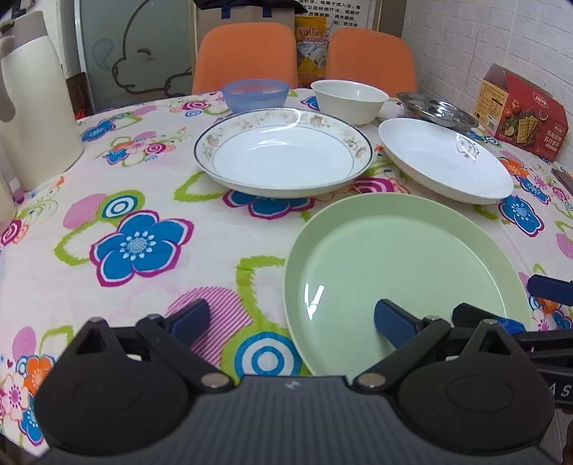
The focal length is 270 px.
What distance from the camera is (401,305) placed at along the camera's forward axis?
16.2 centimetres

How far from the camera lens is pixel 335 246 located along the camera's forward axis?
7.61 inches

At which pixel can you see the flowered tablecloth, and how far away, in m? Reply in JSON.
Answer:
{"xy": [143, 228], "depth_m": 0.199}

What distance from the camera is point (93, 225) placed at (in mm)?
198

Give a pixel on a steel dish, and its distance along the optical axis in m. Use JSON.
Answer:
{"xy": [436, 109], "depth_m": 0.384}

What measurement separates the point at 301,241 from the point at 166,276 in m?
0.096

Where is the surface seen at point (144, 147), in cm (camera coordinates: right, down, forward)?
(-19.4, -11.5, 28.9)

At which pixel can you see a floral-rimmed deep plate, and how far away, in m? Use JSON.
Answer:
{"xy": [282, 151], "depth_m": 0.284}

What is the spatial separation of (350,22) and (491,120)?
3.460ft

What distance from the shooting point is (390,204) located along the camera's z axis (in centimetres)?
21.2

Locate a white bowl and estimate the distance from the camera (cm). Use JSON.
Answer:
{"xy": [348, 100], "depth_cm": 31.0}

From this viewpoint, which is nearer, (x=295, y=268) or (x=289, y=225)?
(x=295, y=268)

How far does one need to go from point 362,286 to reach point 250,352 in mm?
84

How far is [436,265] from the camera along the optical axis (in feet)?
0.610

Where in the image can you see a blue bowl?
(255,94)

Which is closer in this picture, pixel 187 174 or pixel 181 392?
pixel 181 392

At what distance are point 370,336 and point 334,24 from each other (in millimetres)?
1458

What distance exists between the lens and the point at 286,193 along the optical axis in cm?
19.8

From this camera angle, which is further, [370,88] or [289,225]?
[370,88]

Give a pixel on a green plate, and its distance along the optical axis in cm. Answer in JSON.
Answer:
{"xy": [401, 272], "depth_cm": 18.1}

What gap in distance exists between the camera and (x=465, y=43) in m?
0.637

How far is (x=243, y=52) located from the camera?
2.413 ft

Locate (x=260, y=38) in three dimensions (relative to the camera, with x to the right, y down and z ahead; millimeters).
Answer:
(-120, -678, 716)
